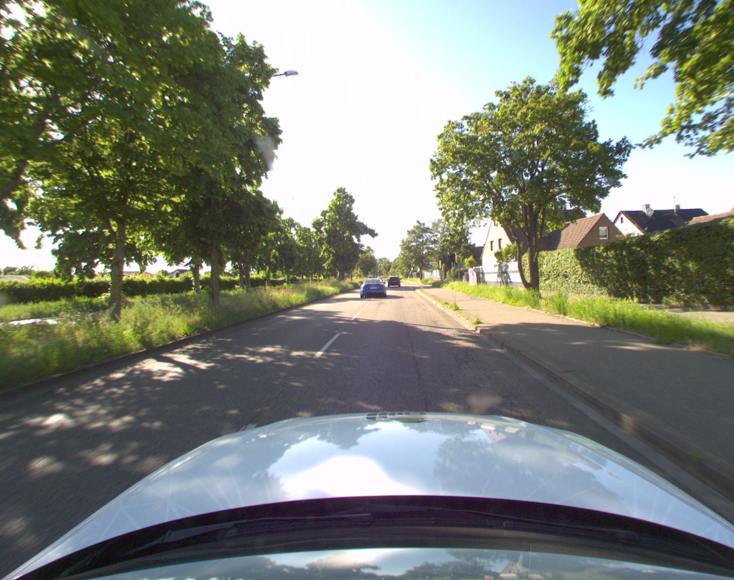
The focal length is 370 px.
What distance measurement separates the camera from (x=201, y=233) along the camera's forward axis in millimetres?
14123

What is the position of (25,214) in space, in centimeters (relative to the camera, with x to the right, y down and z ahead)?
(-1984, -442, 2257)

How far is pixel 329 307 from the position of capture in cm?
1925

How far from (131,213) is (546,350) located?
1002cm

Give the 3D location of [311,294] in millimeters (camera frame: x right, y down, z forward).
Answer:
(-3582, 283, 24560)

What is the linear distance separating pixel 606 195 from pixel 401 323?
948cm

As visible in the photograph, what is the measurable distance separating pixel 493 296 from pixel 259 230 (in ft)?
37.5

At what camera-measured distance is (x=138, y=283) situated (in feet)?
124

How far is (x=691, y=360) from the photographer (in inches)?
195

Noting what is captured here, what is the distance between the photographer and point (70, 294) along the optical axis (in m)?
34.1

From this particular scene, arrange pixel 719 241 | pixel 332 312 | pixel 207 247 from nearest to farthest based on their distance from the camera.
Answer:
pixel 719 241 → pixel 207 247 → pixel 332 312

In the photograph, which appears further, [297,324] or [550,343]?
[297,324]

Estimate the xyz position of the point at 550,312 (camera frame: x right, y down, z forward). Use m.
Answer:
(5.66, 0.69, 10.93)

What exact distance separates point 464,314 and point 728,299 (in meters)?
7.07

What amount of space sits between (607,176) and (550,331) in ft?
22.6

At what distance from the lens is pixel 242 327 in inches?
485

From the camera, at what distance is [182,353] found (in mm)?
8239

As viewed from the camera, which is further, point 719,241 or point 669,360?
point 719,241

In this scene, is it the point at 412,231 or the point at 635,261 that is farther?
the point at 412,231

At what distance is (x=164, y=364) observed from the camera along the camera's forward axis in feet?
23.9

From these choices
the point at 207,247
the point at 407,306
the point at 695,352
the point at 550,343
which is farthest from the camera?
the point at 407,306

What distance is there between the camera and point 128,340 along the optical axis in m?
8.09

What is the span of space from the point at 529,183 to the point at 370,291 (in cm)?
1449
